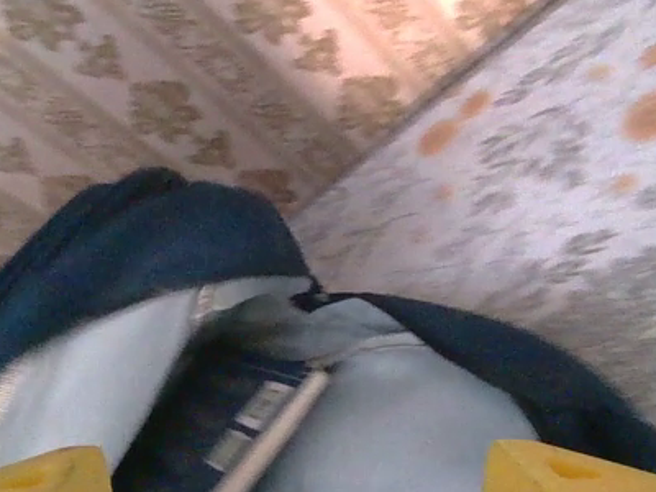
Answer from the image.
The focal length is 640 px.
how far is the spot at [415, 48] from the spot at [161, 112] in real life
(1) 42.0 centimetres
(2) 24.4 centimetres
2
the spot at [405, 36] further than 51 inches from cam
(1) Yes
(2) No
2
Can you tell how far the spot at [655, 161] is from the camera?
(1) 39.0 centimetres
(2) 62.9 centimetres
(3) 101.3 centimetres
1
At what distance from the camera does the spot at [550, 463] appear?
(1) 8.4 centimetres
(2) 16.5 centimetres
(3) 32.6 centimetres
1
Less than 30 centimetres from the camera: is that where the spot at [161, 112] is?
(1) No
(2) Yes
1
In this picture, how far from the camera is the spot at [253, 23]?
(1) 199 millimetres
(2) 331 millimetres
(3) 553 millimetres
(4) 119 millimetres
3
